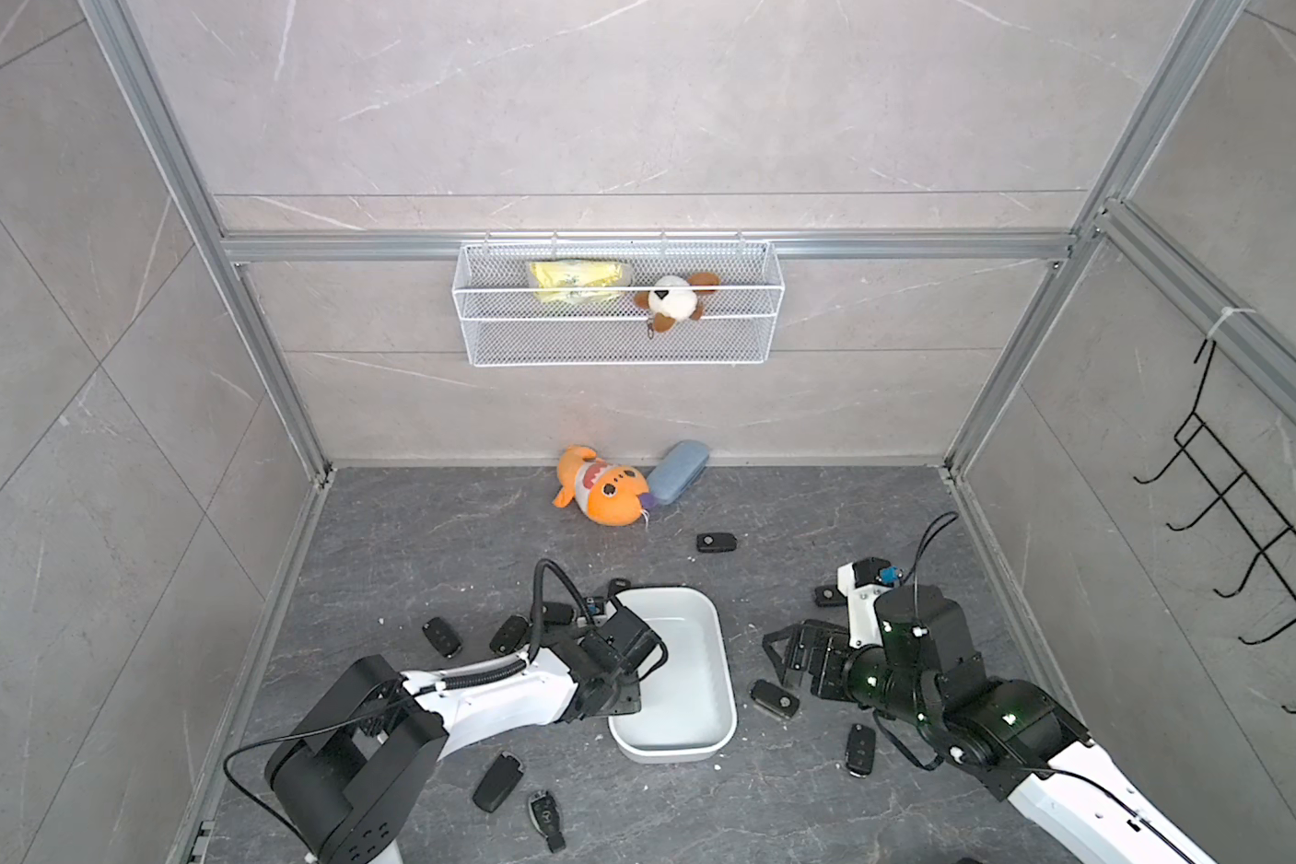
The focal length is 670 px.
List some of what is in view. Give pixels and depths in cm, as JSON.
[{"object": "large black key front", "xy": [500, 779], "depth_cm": 86.6}, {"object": "yellow item in basket", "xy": [553, 281], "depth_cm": 85.6}, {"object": "orange plush toy", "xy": [605, 493], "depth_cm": 107.4}, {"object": "brown white plush dog", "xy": [672, 297], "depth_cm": 87.2}, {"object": "black silver key front", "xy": [544, 815], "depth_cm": 83.1}, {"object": "blue grey pouch", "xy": [682, 465], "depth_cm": 119.7}]
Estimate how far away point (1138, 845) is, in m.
0.450
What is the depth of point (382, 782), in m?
0.456
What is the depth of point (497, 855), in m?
0.810
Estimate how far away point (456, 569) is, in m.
1.097
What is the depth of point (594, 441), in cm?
124.5
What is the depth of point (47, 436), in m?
0.673
